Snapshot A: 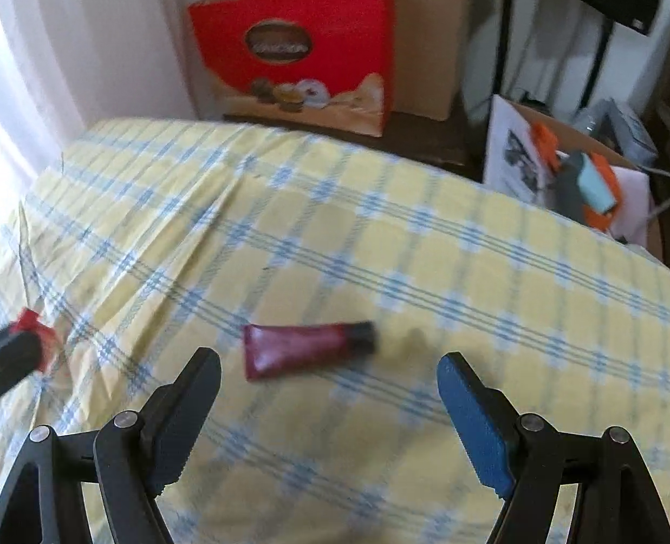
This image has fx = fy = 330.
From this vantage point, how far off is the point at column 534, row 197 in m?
0.419 m
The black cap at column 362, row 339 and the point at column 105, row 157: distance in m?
0.277 m
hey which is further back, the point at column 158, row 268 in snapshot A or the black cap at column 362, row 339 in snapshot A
The point at column 158, row 268 in snapshot A
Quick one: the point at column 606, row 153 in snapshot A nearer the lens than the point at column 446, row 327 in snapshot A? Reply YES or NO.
NO
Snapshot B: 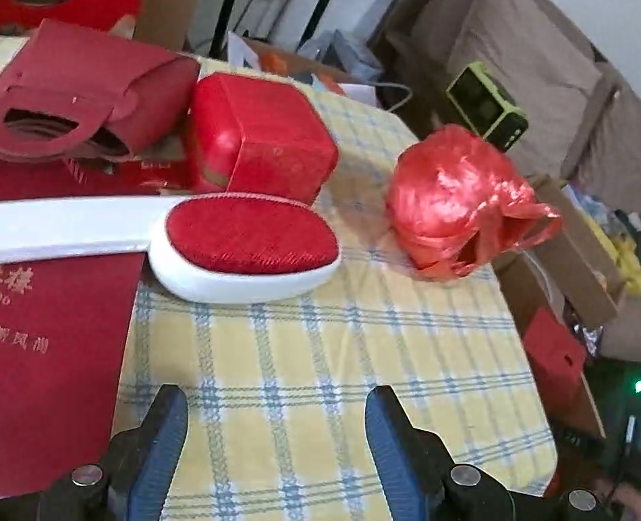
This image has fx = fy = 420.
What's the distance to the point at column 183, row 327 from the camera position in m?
0.186 m
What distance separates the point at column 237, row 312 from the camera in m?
0.205 m
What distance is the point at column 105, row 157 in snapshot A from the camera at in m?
0.239 m
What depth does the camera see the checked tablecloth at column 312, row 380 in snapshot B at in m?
0.200 m
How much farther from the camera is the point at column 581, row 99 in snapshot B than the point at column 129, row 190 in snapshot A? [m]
0.815 m
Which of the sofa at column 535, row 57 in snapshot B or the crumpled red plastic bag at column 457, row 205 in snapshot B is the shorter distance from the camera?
The crumpled red plastic bag
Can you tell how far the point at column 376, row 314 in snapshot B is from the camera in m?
0.250 m
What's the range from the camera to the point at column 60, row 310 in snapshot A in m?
0.154 m
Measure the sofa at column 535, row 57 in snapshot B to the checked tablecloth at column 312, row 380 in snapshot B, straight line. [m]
1.061 m
